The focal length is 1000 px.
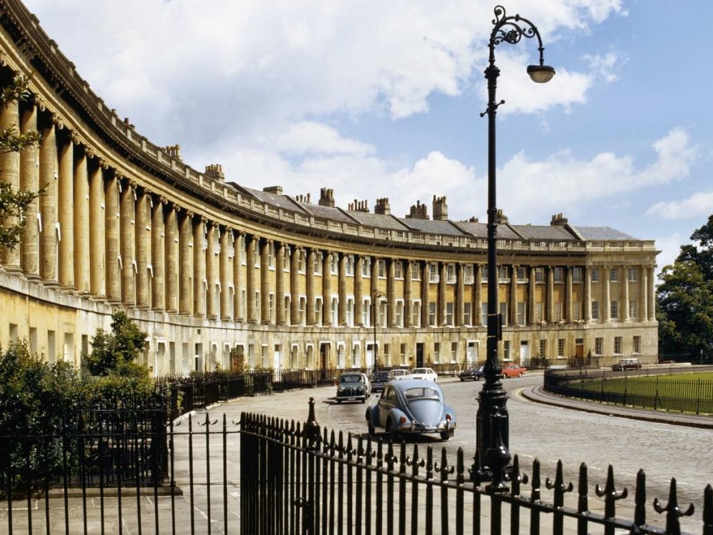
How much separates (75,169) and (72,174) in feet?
5.69

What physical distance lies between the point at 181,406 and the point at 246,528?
24.1 meters

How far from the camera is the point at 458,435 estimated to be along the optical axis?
29410 millimetres

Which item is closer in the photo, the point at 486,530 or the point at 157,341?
the point at 486,530

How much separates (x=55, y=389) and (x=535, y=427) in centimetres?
1932

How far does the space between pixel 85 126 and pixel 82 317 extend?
31.6 feet

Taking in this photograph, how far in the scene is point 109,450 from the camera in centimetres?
1637

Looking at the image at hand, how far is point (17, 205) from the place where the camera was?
13.2m

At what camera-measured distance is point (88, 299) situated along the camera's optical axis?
44.9 metres

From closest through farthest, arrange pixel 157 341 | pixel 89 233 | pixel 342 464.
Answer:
pixel 342 464 < pixel 89 233 < pixel 157 341

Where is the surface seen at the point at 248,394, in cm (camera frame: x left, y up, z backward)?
(617, -727, -5694)

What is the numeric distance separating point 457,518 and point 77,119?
4309cm

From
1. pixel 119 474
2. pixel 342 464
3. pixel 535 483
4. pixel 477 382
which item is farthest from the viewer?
pixel 477 382

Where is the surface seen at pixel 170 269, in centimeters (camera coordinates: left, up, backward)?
(1181, -13, -6314)

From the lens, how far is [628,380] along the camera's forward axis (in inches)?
2539

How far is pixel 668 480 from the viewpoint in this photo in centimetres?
1782

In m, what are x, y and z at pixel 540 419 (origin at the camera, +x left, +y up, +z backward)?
(-6.66, -5.49, -36.03)

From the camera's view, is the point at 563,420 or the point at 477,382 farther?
the point at 477,382

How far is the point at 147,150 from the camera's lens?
58.4m

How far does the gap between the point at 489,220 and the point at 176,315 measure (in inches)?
1773

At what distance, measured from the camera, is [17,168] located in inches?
1334

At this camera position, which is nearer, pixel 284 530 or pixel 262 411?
pixel 284 530

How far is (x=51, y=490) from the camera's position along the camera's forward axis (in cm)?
1539
